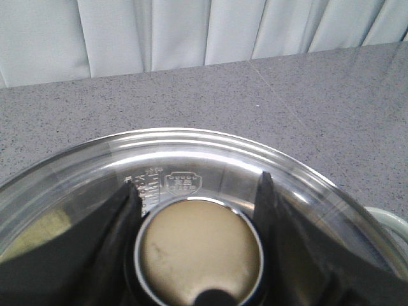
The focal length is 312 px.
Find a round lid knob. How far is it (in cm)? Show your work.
Location: (201, 249)
Endpoints: (134, 251), (264, 251)
Apparent size = 264 - 134 = 130 px
Real size ≈ 3.9 cm
Distance from the camera = focal length · real size / apparent size = 312 · 3.9 / 130 = 9.4 cm
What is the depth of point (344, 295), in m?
0.064
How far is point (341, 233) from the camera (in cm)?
18.4
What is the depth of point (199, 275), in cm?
8.8
